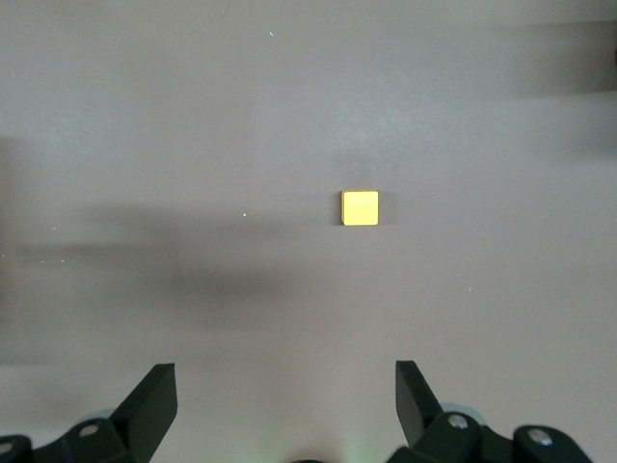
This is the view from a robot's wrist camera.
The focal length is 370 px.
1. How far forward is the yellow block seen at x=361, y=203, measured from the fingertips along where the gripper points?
The yellow block seen at x=361, y=203: 39.3cm.
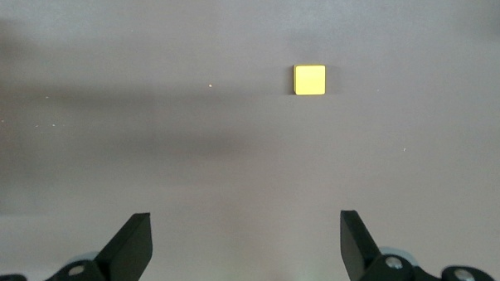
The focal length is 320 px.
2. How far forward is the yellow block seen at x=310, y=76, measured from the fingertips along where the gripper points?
The yellow block seen at x=310, y=76: 39.3cm.
